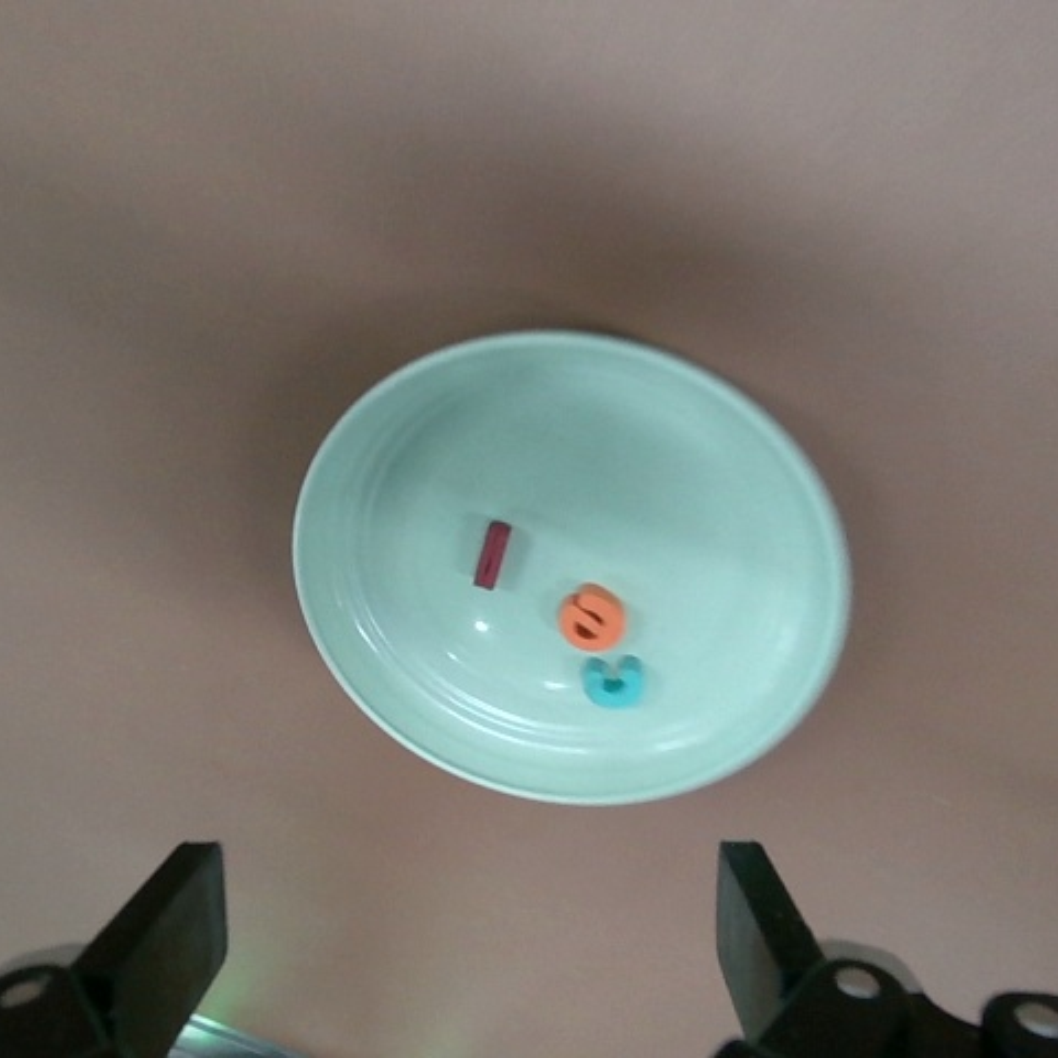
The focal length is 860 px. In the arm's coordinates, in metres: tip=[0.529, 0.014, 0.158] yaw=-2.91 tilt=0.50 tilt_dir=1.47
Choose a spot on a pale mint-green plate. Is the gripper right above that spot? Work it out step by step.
Pale mint-green plate: at (640, 479)
Going straight down, the gripper lands at: (578, 469)
Error right in the picture: about 0.021 m
Error up in the picture: about -0.002 m
Picture right, in the arm's axes = (cos(yaw), sin(yaw)) = (cos(-2.91), sin(-2.91)) = (-0.973, -0.230)
Picture up, in the arm's axes = (-sin(yaw), cos(yaw)) = (0.230, -0.973)
Move = error right * picture right + error up * picture up = 0.021 * (-0.973, -0.230) + (-0.002) * (0.230, -0.973) = (-0.021, -0.003) m
New position = tip + move = (0.529, 0.014) + (-0.021, -0.003) = (0.508, 0.011) m
Distance to move = sqrt((-0.021)^2 + (-0.003)^2) = 0.021 m
Lined up (within 0.02 m)? 0.021 >= 0.02, so no
